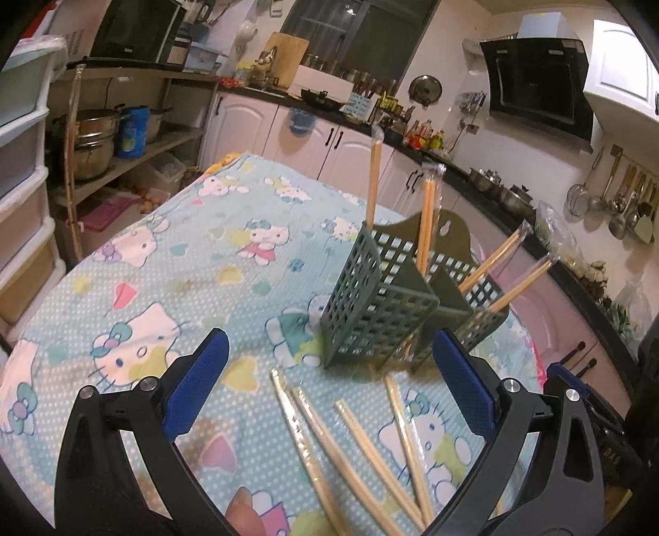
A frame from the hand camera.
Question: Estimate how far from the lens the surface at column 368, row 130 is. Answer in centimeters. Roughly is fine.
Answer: Approximately 151cm.

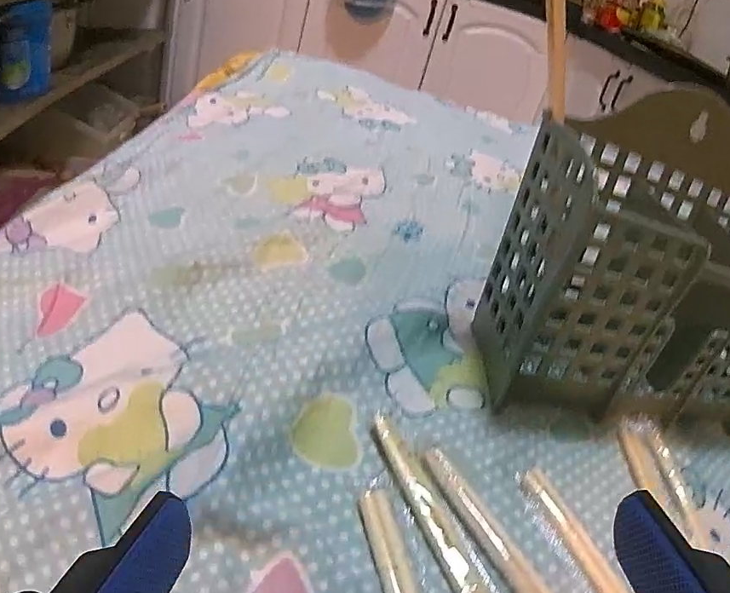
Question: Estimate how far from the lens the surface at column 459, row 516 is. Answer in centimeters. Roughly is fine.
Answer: Approximately 19cm.

